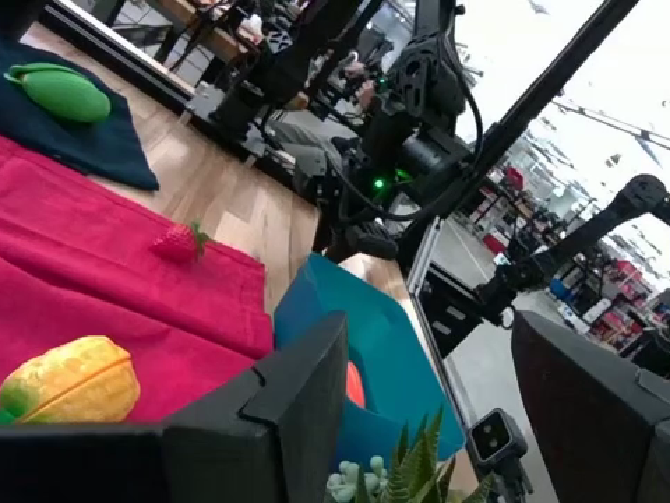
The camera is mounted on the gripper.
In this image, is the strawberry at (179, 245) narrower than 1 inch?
No
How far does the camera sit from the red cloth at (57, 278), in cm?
About 28 centimetres
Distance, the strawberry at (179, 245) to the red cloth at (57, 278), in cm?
About 11 centimetres
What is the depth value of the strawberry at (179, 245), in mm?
About 385 millimetres
